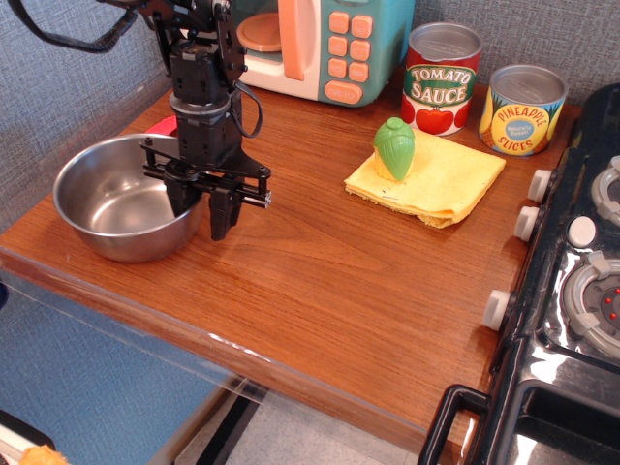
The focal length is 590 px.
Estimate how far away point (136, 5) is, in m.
0.28
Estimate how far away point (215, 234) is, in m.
0.44
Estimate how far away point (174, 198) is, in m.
0.43
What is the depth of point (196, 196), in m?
0.46
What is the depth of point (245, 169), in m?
0.41
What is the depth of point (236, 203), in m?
0.43
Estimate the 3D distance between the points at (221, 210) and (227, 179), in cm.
2.3
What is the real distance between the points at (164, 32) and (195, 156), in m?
0.08
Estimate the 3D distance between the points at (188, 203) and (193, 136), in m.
0.07
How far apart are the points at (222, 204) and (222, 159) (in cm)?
3.2
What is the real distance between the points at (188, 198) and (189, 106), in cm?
8.6
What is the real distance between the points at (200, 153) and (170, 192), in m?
0.05
